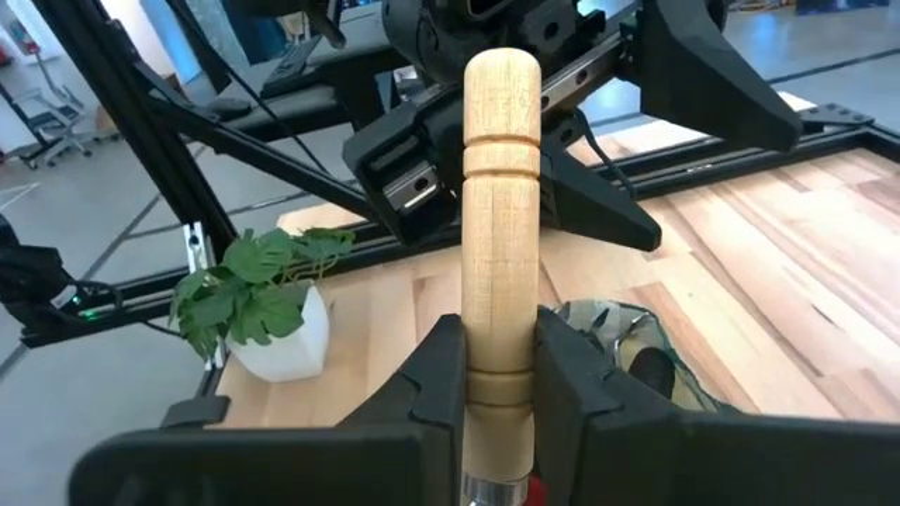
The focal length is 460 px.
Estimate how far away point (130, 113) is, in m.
0.40
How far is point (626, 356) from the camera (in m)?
0.20
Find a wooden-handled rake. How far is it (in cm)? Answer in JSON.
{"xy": [501, 211], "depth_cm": 9.7}
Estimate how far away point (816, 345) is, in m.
0.33
